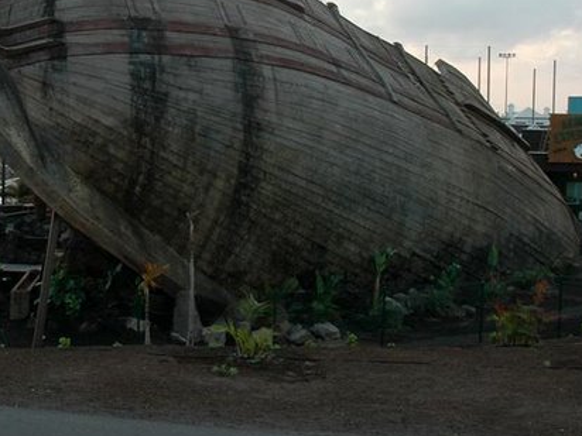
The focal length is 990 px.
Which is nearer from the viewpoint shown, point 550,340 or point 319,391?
point 319,391

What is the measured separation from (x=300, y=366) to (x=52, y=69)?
5.90 meters

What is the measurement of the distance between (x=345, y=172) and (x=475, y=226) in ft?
14.6

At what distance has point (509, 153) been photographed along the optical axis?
23.4m

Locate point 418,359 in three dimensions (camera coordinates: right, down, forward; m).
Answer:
(1.57, 1.76, 13.02)

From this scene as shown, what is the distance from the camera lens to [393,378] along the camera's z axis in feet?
38.7

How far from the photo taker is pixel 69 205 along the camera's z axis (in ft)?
47.5

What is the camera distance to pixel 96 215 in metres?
14.7

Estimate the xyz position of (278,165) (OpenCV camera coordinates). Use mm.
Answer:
(-205, -856, 16203)

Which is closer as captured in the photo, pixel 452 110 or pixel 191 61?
pixel 191 61

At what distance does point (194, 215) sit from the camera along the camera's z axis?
50.7ft

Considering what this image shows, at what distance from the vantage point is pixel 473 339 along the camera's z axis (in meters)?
17.3

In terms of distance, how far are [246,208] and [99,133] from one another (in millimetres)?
2753

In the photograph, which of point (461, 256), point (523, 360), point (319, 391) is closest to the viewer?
point (319, 391)

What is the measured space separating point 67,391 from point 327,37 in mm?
10628

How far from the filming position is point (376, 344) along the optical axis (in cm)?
1605

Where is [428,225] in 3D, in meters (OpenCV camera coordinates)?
(2.55, 0.11, 19.30)

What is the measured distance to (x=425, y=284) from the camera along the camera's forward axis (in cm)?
1947

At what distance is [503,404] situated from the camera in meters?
10.6

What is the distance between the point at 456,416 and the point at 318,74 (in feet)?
28.4

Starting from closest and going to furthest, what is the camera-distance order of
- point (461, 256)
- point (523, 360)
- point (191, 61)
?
point (523, 360) < point (191, 61) < point (461, 256)

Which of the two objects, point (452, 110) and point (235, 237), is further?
point (452, 110)

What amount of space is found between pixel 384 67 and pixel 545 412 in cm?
1149
